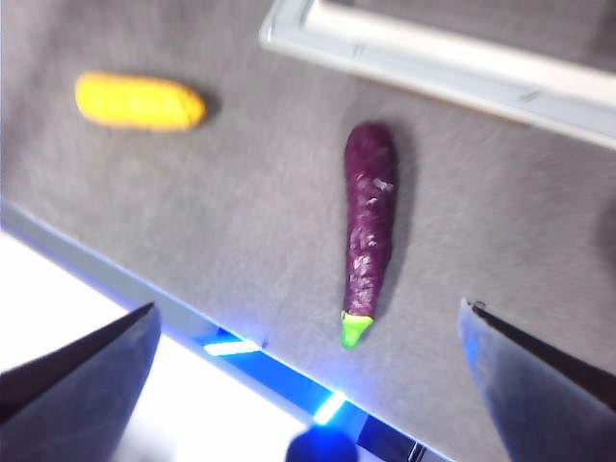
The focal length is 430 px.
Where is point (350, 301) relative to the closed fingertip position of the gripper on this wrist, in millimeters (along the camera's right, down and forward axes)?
(25, 26, 179)

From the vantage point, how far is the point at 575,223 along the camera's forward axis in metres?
0.298

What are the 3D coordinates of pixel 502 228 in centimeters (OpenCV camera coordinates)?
(13.4, -0.1, 31.1)

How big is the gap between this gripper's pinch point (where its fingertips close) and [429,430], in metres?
0.057

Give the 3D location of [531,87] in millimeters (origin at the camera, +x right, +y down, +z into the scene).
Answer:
(136, -90, 275)

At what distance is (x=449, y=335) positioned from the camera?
1.033ft

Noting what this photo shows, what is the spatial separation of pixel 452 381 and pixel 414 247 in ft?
0.814

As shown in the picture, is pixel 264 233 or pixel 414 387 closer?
pixel 414 387

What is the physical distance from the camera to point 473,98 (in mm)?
286

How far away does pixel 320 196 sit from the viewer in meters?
0.358

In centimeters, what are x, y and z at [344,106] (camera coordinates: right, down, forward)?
(2.4, -10.3, 36.1)

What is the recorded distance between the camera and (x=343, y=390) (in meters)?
0.335

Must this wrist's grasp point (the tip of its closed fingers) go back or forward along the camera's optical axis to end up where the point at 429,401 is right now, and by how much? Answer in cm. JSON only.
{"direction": "back", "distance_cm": 5.2}

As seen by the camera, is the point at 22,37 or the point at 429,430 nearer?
the point at 429,430

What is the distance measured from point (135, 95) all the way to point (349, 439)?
0.334m

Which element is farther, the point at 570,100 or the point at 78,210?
the point at 78,210

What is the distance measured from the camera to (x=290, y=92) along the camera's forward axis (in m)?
0.377

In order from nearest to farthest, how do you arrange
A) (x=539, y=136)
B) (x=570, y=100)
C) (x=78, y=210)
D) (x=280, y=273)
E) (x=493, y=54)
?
(x=570, y=100), (x=493, y=54), (x=539, y=136), (x=280, y=273), (x=78, y=210)

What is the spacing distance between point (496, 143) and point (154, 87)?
285 mm

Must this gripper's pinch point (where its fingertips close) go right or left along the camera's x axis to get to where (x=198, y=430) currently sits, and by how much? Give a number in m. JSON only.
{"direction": "left", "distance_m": 0.021}

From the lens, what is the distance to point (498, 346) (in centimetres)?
9.7

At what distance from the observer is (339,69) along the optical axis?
14.43 inches

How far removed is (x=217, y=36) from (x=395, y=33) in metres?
0.180

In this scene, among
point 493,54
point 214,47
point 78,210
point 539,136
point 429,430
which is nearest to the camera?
point 429,430

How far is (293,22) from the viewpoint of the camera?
0.339 meters

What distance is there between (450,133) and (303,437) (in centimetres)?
26.1

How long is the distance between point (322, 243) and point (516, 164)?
0.511 feet
